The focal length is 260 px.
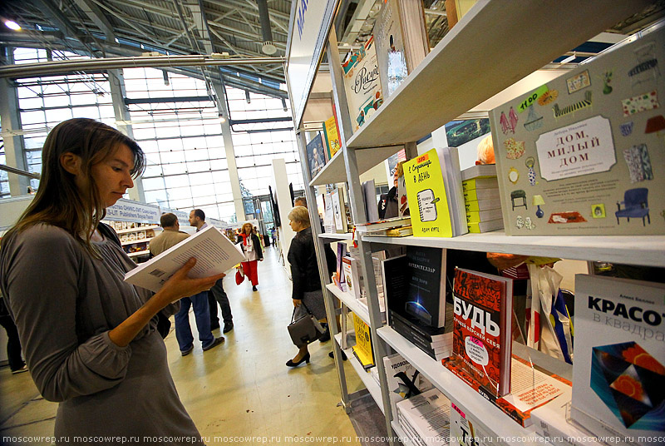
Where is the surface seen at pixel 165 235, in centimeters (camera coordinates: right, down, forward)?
(-201, 15, 317)

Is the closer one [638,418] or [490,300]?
[638,418]

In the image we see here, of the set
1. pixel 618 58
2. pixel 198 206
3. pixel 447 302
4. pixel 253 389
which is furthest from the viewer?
pixel 198 206

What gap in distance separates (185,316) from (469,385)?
359 cm

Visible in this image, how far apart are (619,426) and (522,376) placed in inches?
13.2

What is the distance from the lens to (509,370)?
26.9 inches

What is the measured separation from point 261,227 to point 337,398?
48.5 ft

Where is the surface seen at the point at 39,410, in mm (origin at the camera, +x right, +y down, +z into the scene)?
(-2969, 1899, 2658)

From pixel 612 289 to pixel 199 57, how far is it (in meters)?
3.41

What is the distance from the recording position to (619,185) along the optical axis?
1.41 feet

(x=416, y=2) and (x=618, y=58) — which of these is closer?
(x=618, y=58)

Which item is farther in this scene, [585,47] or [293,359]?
[585,47]

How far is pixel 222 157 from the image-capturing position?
15938 millimetres

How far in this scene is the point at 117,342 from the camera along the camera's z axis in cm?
82

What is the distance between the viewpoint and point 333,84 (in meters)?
1.19

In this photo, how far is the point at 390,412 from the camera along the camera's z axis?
1218 mm

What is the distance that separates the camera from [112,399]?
870 millimetres

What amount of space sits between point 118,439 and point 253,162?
16907mm

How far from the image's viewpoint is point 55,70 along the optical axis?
2605 mm

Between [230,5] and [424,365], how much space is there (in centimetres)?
1257

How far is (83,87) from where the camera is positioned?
12086 millimetres

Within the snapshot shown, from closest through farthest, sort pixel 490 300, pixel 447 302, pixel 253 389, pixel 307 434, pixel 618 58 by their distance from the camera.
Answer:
pixel 618 58 < pixel 490 300 < pixel 447 302 < pixel 307 434 < pixel 253 389

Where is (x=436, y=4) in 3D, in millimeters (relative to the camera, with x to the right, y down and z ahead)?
(2552, -5337, 6418)
